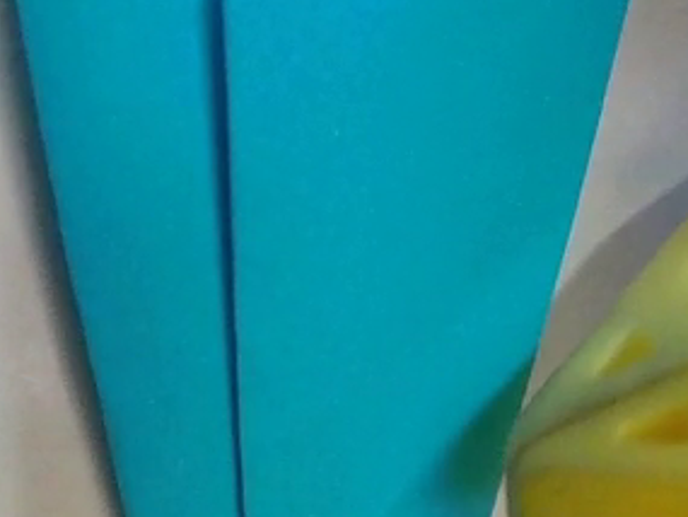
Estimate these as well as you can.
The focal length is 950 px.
How far apart are the point at (496, 428) and the point at (558, 218) in real space, point to point? 2.2 centimetres
Give the 3D distance separating the point at (464, 496) and the point at (597, 276). 3.2 centimetres
Checking: how far is the point at (496, 428) from my camera right now? 9.3 centimetres
Distance of the point at (464, 496) from the lens? 9.2 centimetres
Compare the depth of the point at (471, 136) and the point at (597, 276); which is closer to the camera? The point at (471, 136)
Taking the point at (170, 363) as the closer one, how much farther is the point at (558, 218)? 2.9 centimetres
